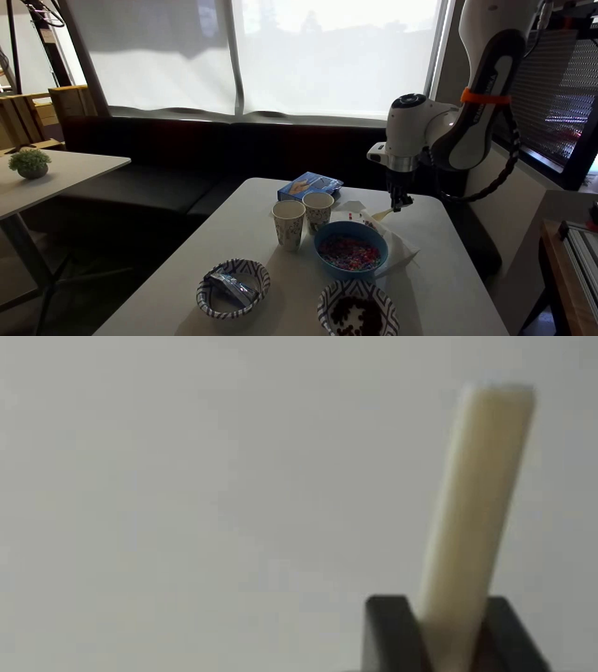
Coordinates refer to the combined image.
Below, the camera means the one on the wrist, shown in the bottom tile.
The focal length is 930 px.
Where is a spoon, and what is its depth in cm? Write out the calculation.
Pixel: (478, 500)
Edges: (430, 538), (497, 555)
Apparent span = sqrt((497 - 430)^2 + (555 - 538)^2) = 69 px
Real span ≈ 1.1 cm
Depth = focal length * real span / apparent span = 930 * 1.1 / 69 = 14.8 cm
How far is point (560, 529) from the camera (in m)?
0.203
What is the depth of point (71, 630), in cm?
23.2
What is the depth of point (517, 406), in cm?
13.9
